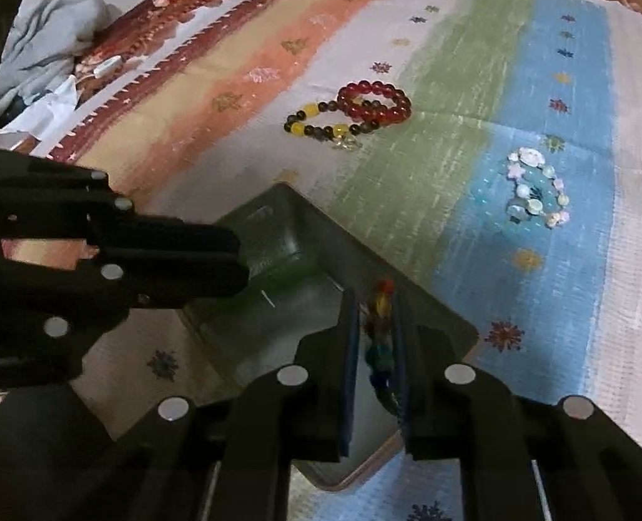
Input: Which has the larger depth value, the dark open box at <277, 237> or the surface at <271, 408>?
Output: the dark open box at <277, 237>
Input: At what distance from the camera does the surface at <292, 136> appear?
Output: 33.6 cm
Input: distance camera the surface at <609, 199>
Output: 23.4 cm
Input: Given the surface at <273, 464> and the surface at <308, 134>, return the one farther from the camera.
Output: the surface at <308, 134>
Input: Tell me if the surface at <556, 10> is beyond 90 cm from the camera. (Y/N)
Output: N
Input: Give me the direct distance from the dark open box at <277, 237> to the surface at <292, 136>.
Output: 13.7 cm
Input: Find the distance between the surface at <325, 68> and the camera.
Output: 39.0 cm
